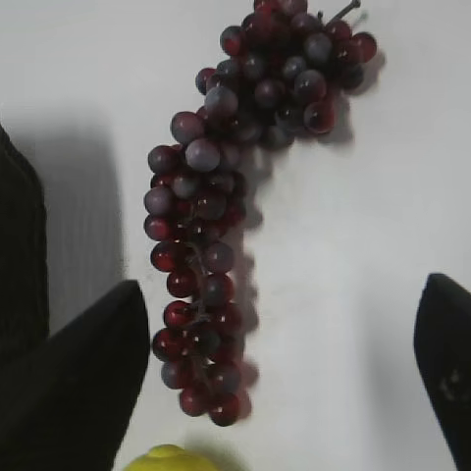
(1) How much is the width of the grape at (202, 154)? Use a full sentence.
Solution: Side to side, the width of the grape at (202, 154) is about 2 cm.
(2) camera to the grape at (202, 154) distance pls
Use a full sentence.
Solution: From the viewpoint of this photo, the grape at (202, 154) is 24 cm away.
